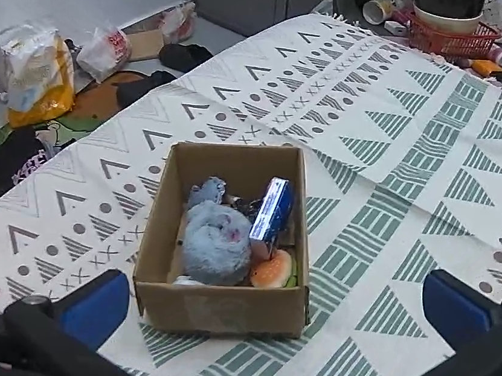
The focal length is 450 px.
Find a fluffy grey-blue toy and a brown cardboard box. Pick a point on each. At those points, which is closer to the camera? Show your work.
Fluffy grey-blue toy: pixel (216, 253), depth ≈ 43.6 cm
Brown cardboard box: pixel (213, 310), depth ≈ 38.6 cm
Depths: 38.6 < 43.6
Closer to the camera: brown cardboard box
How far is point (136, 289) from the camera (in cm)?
37.1
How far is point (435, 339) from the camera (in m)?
0.432
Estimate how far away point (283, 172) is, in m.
0.532
